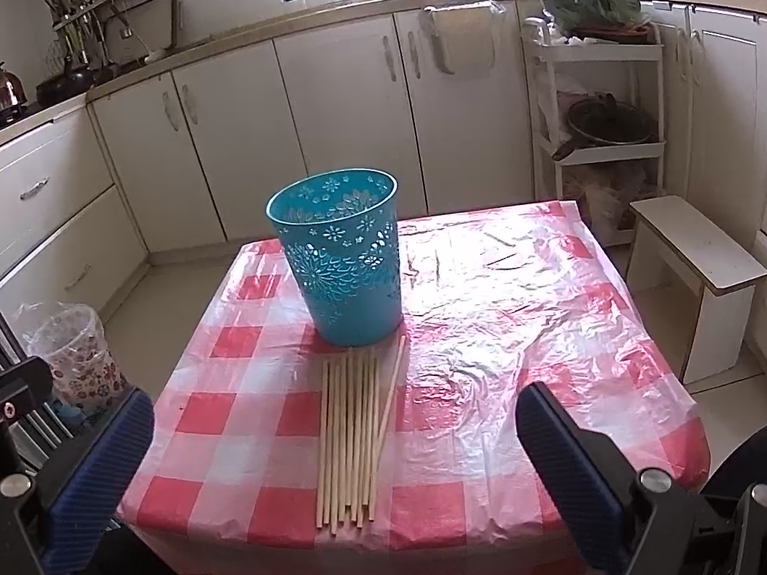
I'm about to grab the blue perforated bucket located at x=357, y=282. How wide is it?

11 centimeters

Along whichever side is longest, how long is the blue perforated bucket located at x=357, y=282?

19 centimeters

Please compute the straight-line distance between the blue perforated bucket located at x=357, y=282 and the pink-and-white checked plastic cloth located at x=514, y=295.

19 centimeters

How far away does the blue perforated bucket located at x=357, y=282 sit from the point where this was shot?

43 centimeters

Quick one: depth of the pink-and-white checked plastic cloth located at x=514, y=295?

48 centimeters

